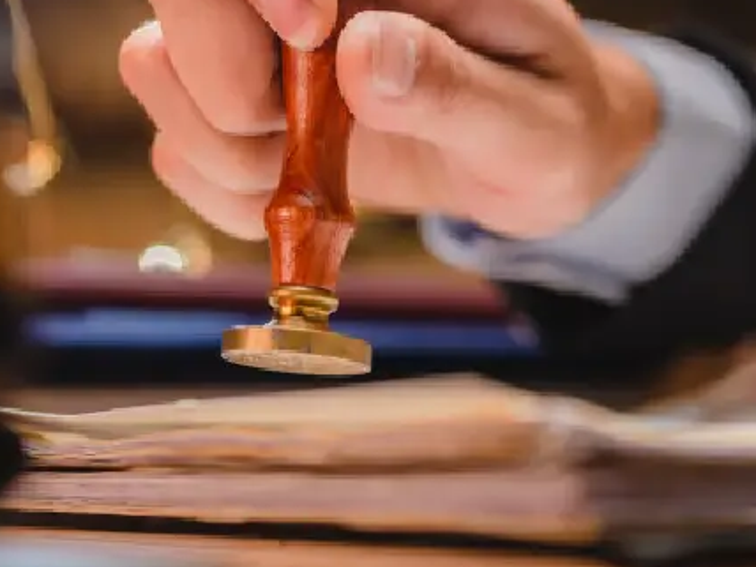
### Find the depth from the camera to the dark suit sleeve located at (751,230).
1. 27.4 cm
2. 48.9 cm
2.

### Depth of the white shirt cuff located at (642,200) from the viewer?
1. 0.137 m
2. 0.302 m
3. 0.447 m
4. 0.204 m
3.

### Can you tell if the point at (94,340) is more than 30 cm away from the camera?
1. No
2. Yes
2.

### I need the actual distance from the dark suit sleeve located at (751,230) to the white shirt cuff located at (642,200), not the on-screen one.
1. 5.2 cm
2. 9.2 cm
1.

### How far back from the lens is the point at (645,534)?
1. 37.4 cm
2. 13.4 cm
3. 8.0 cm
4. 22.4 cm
4.

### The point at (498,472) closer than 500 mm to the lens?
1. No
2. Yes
2.

